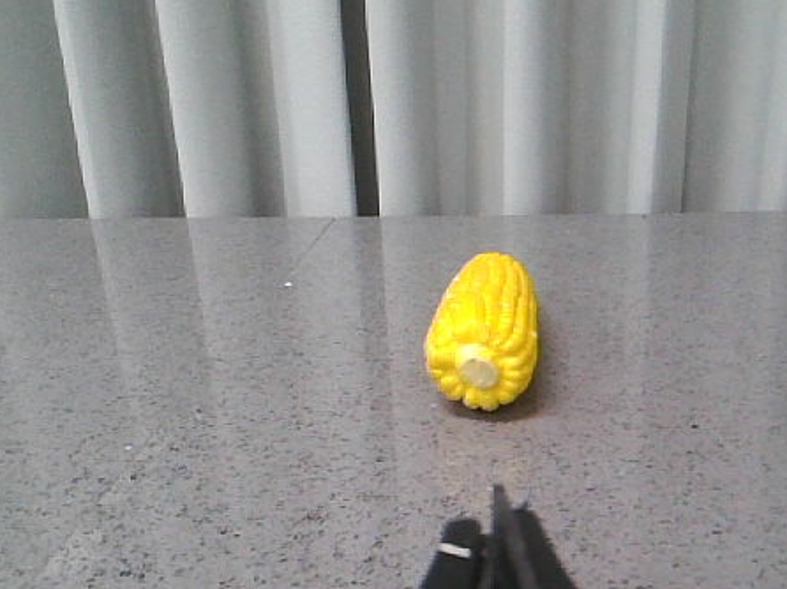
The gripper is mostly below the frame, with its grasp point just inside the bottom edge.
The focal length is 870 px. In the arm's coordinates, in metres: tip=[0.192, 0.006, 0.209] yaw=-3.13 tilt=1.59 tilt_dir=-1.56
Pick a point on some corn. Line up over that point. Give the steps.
Corn: pixel (482, 328)
Spot straight below the gripper: below the picture
Offset right in the picture ≈ -0.007 m
Offset up in the picture ≈ 0.261 m
Picture right, in the arm's axes = (cos(yaw), sin(yaw)) = (cos(-3.13), sin(-3.13)) = (-1.000, -0.012)
Picture up, in the arm's axes = (-sin(yaw), cos(yaw)) = (0.012, -1.000)
Move = offset right × picture right + offset up × picture up = -0.007 × (-1.000, -0.012) + 0.261 × (0.012, -1.000) = (0.010, -0.261) m
Goal = tip + move = (0.192, 0.006) + (0.010, -0.261) = (0.202, -0.255) m
Length of the move = √(0.010² + (-0.261)²) = 0.261 m
Already lined up (within 0.02 m)? 0.261 ≥ 0.02, so no
